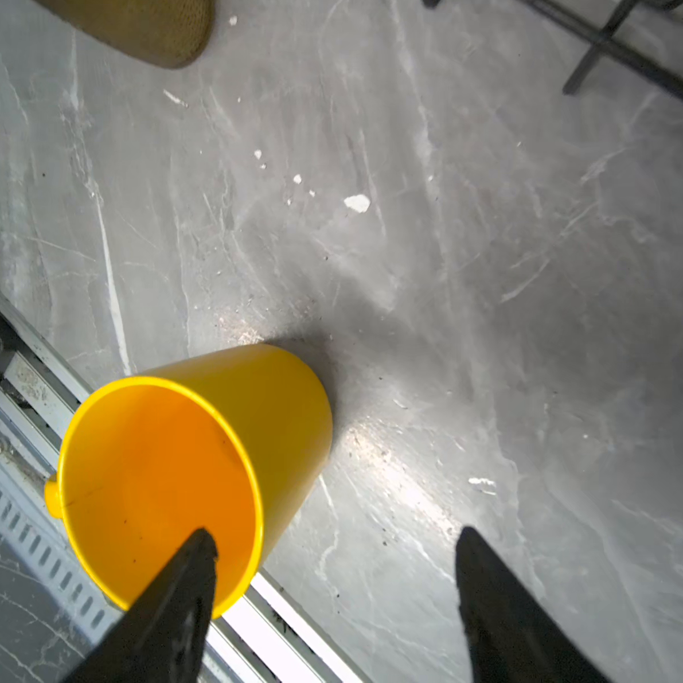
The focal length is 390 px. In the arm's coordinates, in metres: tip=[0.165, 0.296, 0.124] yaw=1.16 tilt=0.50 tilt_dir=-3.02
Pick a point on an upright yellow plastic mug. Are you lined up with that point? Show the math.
Upright yellow plastic mug: at (183, 460)
Going straight down, the gripper lands at: (382, 425)
Gap right in the image ≈ -0.091 m
Gap up in the image ≈ -0.012 m
Image right, in the arm's axes = (cos(yaw), sin(yaw)) = (cos(1.16), sin(1.16)) = (0.399, 0.917)
Image up, in the arm's axes = (-sin(yaw), cos(yaw)) = (-0.917, 0.399)
Move = gap right * image right + gap up * image up = -0.091 * (0.399, 0.917) + (-0.012) * (-0.917, 0.399) = (-0.025, -0.088) m
Target = tip + move = (0.165, 0.296) + (-0.025, -0.088) = (0.140, 0.208) m
Distance to move = sqrt((-0.025)^2 + (-0.088)^2) = 0.091 m
Lined up (within 0.02 m)? 0.091 >= 0.02, so no
